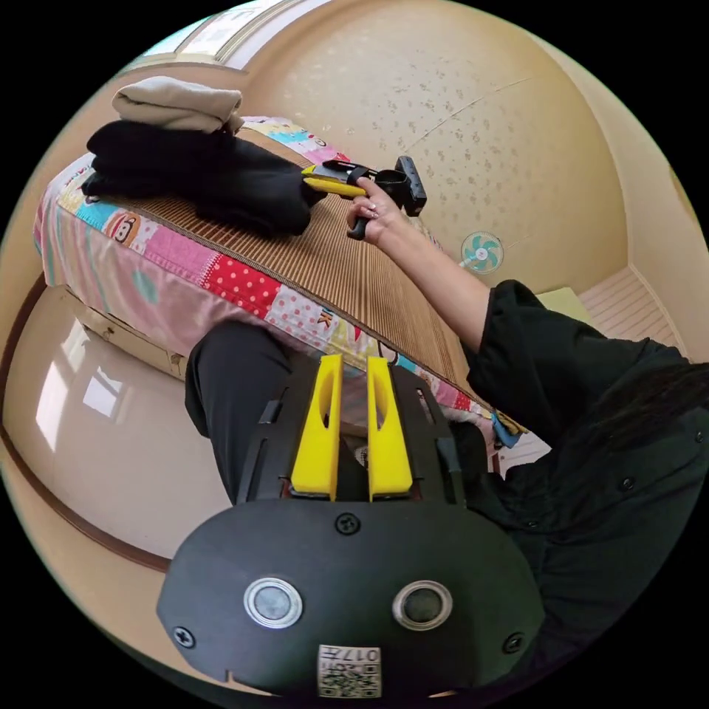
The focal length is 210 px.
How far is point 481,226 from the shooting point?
1554 mm

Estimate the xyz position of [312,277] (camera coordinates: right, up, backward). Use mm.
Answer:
(-88, 168, -396)

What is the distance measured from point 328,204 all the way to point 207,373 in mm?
665

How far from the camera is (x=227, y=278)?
0.288m

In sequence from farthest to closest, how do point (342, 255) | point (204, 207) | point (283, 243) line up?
point (342, 255) > point (283, 243) > point (204, 207)

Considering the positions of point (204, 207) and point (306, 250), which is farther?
point (306, 250)

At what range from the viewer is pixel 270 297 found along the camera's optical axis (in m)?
0.331

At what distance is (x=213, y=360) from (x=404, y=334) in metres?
0.450

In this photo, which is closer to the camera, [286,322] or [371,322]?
[286,322]

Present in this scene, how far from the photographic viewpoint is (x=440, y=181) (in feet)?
4.257

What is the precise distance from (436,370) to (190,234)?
0.677 metres

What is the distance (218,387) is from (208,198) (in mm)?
325

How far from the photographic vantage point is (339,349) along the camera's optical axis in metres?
0.410

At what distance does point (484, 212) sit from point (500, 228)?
0.821 ft

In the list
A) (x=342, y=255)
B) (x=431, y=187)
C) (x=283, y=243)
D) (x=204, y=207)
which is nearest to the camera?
(x=204, y=207)

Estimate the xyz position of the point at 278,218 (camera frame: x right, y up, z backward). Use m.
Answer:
(-0.143, 0.259, -0.313)

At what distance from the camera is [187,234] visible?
0.241m

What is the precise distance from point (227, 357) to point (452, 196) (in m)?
2.102

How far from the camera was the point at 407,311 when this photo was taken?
63.8cm

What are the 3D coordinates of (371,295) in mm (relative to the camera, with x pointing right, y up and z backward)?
(37, 167, -519)

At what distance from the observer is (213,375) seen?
262mm

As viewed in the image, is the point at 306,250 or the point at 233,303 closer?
the point at 233,303

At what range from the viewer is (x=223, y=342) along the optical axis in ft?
0.956
